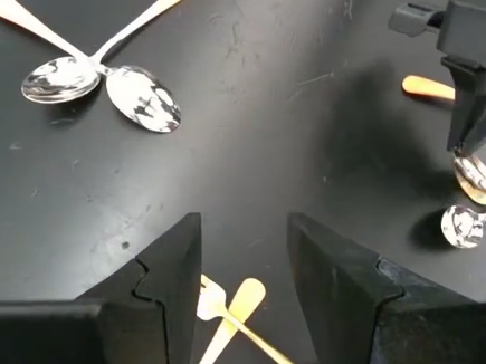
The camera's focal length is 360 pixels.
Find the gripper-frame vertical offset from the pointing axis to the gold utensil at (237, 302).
123 millimeters down.

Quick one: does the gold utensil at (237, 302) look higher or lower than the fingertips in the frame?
Lower.

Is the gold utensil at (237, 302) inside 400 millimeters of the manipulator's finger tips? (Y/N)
Y.

